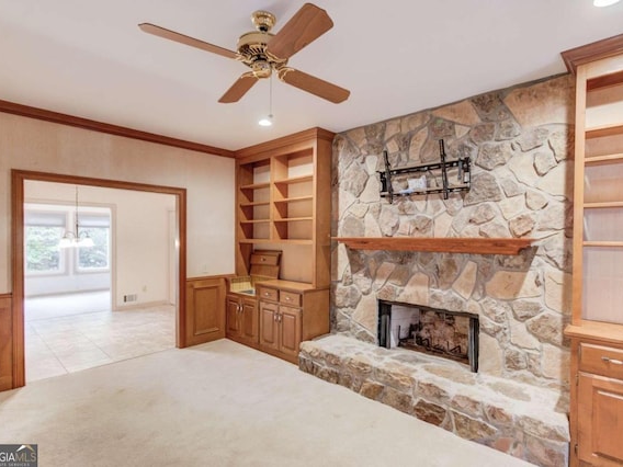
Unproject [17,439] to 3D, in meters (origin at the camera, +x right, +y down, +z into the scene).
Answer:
(-2.18, 1.53, 2.65)

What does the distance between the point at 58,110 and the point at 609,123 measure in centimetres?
488

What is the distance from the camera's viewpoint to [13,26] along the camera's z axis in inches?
85.4

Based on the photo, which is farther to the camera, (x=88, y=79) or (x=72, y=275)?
(x=72, y=275)

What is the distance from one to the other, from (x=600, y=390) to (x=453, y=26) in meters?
2.41

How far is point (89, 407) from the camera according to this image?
3.12 m

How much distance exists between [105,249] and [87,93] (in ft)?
26.5

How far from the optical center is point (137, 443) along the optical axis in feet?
8.50

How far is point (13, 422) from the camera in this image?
9.41 ft

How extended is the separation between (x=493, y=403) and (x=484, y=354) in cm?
59

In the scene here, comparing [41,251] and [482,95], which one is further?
[41,251]

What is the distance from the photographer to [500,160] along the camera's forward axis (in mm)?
2955

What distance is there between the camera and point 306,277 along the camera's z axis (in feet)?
15.2

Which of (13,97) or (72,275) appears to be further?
(72,275)

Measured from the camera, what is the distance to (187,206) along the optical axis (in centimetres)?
482

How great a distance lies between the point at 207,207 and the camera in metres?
5.05

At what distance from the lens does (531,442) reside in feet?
7.57

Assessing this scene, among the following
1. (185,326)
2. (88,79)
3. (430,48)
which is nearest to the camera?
(430,48)

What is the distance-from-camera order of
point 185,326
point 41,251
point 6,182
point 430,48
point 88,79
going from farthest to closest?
point 41,251
point 185,326
point 6,182
point 88,79
point 430,48

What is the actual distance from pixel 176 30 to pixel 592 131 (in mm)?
2849

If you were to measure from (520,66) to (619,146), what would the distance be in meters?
0.90

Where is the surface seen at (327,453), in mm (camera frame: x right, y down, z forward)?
(114, 1556, 2466)

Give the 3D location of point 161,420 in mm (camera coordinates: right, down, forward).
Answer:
(-1229, 1538, 2902)
